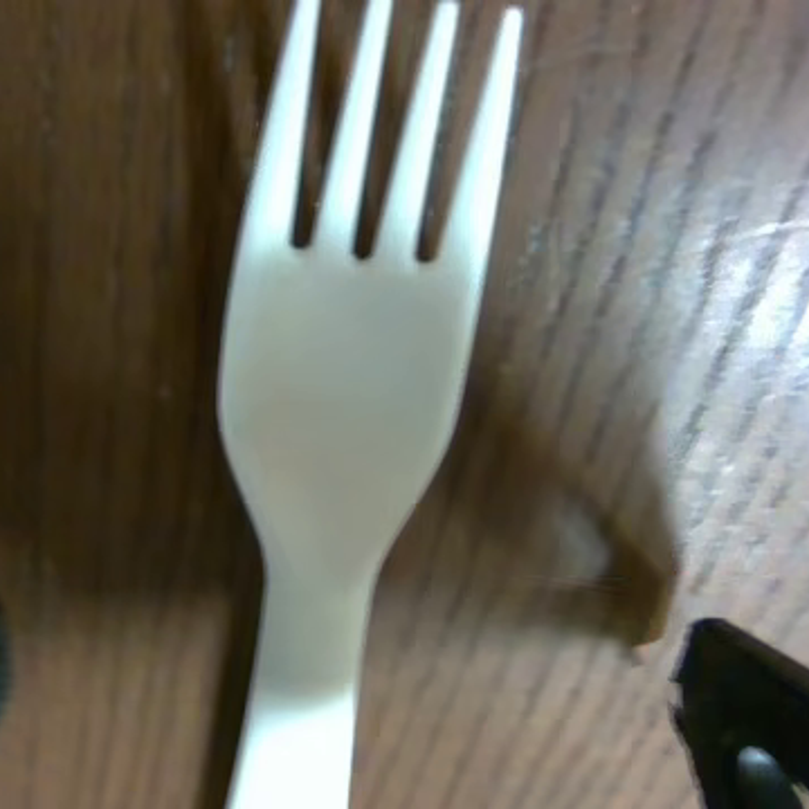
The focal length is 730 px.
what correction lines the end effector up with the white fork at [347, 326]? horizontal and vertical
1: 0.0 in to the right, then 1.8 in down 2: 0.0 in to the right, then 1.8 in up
2
